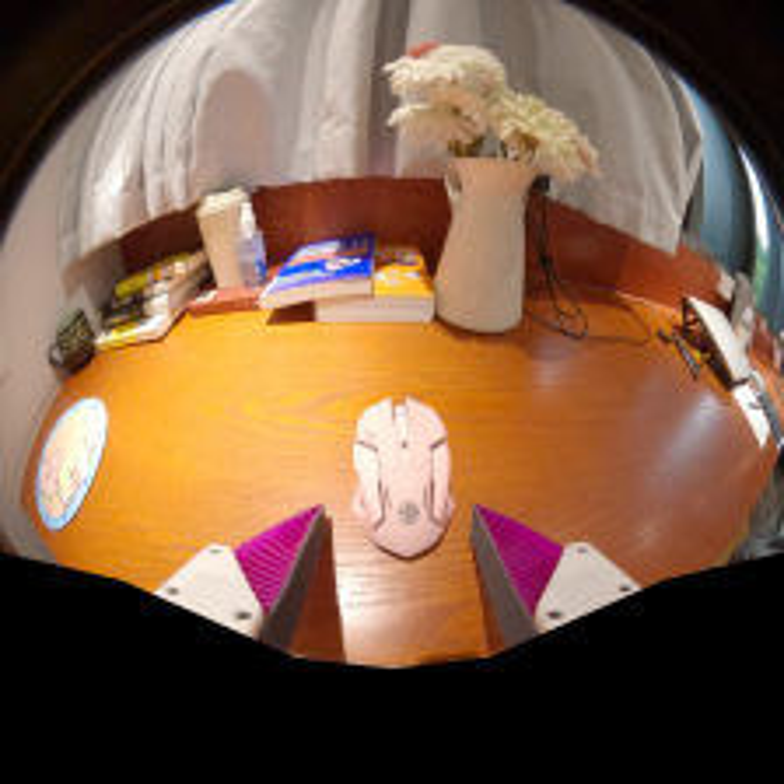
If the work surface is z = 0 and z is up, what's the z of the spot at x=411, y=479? 4.0 cm.
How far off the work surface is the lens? 20.1 cm.
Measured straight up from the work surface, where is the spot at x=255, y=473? 0.0 cm.
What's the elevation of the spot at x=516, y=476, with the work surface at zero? 0.0 cm.
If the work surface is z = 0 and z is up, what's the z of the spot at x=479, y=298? 4.6 cm.
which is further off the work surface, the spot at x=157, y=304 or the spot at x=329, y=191 The spot at x=329, y=191.
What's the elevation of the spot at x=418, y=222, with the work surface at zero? 8.7 cm.
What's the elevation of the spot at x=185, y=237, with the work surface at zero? 11.3 cm.
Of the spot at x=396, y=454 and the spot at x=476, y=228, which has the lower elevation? The spot at x=396, y=454.
